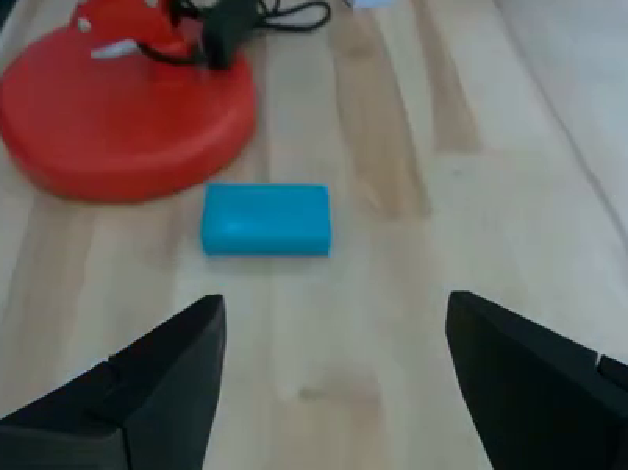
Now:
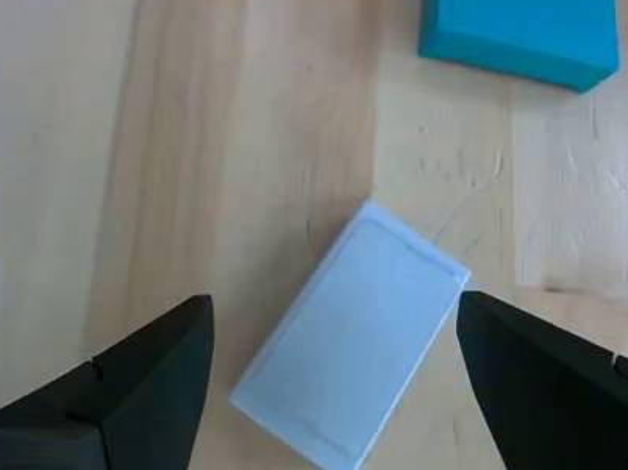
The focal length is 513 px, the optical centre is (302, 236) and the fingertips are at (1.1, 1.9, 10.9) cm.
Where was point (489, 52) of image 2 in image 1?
[245, 243]
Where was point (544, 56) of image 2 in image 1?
[279, 240]
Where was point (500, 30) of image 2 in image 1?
[247, 230]
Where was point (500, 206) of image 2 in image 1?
[264, 341]
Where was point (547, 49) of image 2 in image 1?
[279, 235]
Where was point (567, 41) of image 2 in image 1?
[294, 227]
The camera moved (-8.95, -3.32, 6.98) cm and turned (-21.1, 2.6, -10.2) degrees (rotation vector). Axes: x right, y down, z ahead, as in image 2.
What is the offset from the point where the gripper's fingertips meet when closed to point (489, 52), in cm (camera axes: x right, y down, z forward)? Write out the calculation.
In image 1: (245, 243)
Lens distortion: small
Without the rotation = (245, 243) rotated by (21.1, -2.6, 10.2) degrees = (234, 33)
Parallax in x = 234 - 489 = -255 px
Pixels from centre = 234 - 302 = -68 px
Depth = (focal length * move right - pixels from centre * move ahead) / parallax = (513 * (-8.95) - (-68) * 6.98) / (-255) = (-4591.35 - (-474.64)) / (-255) = -4116.71 / (-255) = 16.1 cm
Right of the camera = (x - centre x) * depth / focal length = (489 - 302) * 16.1 / 513 = 5.9 cm
Down from the camera = (y - centre y) * depth / focal length = (52 - 236) * 16.1 / 513 = -5.8 cm
From the fingertips = (right, down, depth) - fingertips = (5.9, -5.8, 16.1) - (1.1, 1.9, 10.9) = (4.8, -7.7, 5.2) cm
Between the fingers? no
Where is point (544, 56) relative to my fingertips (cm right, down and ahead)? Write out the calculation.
In image 1: (279, 240)
Lens distortion: small
Without the rotation = (279, 240) rotated by (21.1, -2.6, 10.2) degrees = (270, 37)
Parallax in x = 270 - 544 = -274 px
Pixels from centre = 270 - 302 = -32 px
Depth = (focal length * move right - pixels from centre * move ahead) / parallax = (513 * (-8.95) - (-32) * 6.98) / (-274) = (-4591.35 - (-223.36)) / (-274) = -4367.99 / (-274) = 15.9 cm
Right of the camera = (x - centre x) * depth / focal length = (544 - 302) * 15.9 / 513 = 7.5 cm
Down from the camera = (y - centre y) * depth / focal length = (56 - 236) * 15.9 / 513 = -5.6 cm
From the fingertips = (right, down, depth) - fingertips = (7.5, -5.6, 15.9) - (1.1, 1.9, 10.9) = (6.4, -7.5, 5.0) cm
Between the fingers? no
